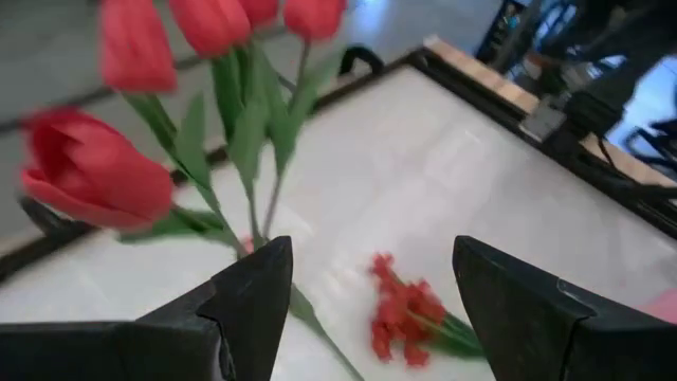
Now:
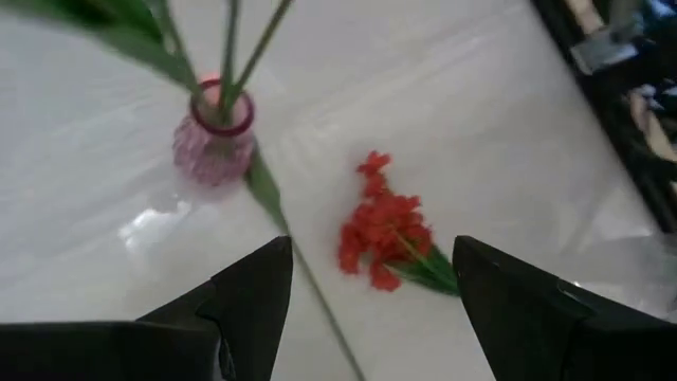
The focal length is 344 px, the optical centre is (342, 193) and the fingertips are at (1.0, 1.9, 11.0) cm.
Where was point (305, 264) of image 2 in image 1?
[347, 362]
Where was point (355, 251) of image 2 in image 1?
[385, 339]
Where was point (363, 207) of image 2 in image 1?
[382, 302]
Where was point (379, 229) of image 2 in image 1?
[397, 314]
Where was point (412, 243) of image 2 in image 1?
[428, 319]
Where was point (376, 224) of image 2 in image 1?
[394, 312]
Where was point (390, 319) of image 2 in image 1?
out of view
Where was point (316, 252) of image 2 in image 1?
[355, 349]
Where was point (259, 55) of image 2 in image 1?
[276, 202]
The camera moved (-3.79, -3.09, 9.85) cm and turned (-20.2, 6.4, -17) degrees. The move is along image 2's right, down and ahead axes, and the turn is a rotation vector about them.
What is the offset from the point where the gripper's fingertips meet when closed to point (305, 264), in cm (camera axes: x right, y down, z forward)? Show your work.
Match in image 1: (347, 362)
Lens distortion: small
Without the rotation = (347, 362) rotated by (20.2, -6.4, 17) degrees = (282, 221)
Disparity in y = 221 - 264 = -43 px
Pixels from centre = 221 - 193 = 28 px
Depth = (focal length × move down - pixels from centre × move ahead) / disparity = (344 × (-3.09) - 28 × 9.85) / (-43) = (-1062.96 - 275.8) / (-43) = -1338.76 / (-43) = 31.1 cm
Right of the camera = (x - centre x) × depth / focal length = (305 - 342) × 31.1 / 344 = -3.3 cm
Down from the camera = (y - centre y) × depth / focal length = (264 - 193) × 31.1 / 344 = 6.4 cm
From the fingertips = (right, down, depth) - fingertips = (-3.3, 6.4, 31.1) - (1.0, 1.9, 11.0) = (-4.3, 4.5, 20.1) cm
Between the fingers? no
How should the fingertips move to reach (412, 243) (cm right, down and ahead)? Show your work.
Match in image 1: (428, 319)
Lens distortion: small
Without the rotation = (428, 319) rotated by (20.2, -6.4, 17) degrees = (364, 205)
Disparity in x = 364 - 412 = -48 px
Pixels from centre = 364 - 342 = 22 px
Depth = (focal length × move right - pixels from centre × move ahead) / disparity = (344 × (-3.79) - 22 × 9.85) / (-48) = (-1303.76 - 216.7) / (-48) = -1520.46 / (-48) = 31.7 cm
Right of the camera = (x - centre x) × depth / focal length = (412 - 342) × 31.7 / 344 = 6.5 cm
Down from the camera = (y - centre y) × depth / focal length = (243 - 193) × 31.7 / 344 = 4.6 cm
From the fingertips = (right, down, depth) - fingertips = (6.5, 4.6, 31.7) - (1.0, 1.9, 11.0) = (5.5, 2.7, 20.7) cm
Between the fingers? no
